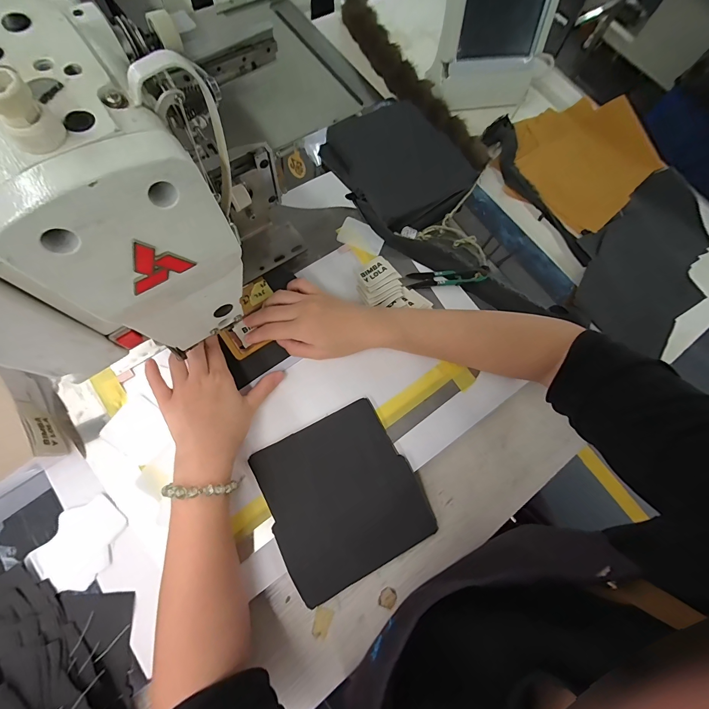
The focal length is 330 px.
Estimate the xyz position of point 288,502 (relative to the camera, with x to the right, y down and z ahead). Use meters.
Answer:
(-0.070, 0.158, 0.351)

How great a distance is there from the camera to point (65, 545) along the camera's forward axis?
1.044ft

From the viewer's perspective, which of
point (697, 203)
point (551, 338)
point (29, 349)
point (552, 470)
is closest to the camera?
point (29, 349)

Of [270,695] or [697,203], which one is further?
[697,203]

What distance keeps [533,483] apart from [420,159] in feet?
1.34

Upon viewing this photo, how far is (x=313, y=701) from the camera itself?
31.3 centimetres

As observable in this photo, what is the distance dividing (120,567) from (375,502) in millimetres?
257

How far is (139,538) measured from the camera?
325mm

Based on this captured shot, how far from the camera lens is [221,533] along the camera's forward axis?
0.954 ft

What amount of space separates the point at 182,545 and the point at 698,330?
968 mm

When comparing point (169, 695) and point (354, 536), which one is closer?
point (169, 695)

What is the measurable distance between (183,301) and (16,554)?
410 mm

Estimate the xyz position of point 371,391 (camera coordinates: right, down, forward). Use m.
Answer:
(0.020, 0.043, 0.383)

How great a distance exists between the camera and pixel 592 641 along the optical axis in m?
0.20

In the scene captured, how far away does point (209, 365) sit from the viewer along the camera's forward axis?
1.136 ft

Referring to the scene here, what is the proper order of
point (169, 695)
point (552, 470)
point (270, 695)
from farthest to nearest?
point (552, 470)
point (270, 695)
point (169, 695)

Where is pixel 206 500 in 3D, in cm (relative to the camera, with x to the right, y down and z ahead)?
(-13.0, 12.9, 29.0)

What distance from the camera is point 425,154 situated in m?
0.39

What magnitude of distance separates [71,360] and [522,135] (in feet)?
2.21

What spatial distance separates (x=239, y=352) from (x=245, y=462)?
123mm

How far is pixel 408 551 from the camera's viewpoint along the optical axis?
1.183 feet

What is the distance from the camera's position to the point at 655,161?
526mm

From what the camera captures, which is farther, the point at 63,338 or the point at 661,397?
the point at 661,397
